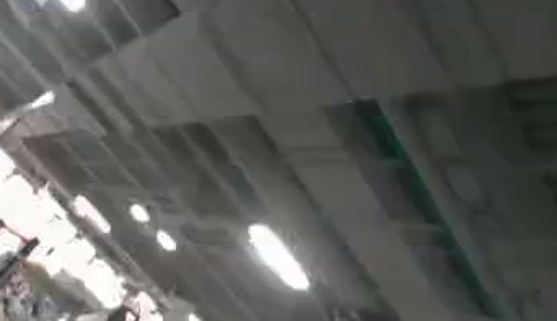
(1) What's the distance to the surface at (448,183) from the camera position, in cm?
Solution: 451.8 centimetres
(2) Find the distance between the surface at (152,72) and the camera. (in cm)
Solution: 594.3 centimetres
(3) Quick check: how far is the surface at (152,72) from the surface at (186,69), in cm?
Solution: 73.2 centimetres
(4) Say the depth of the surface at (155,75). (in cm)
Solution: 594.2 centimetres
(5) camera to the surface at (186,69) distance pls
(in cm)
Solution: 540.3 centimetres
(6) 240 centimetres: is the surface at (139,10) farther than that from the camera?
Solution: Yes
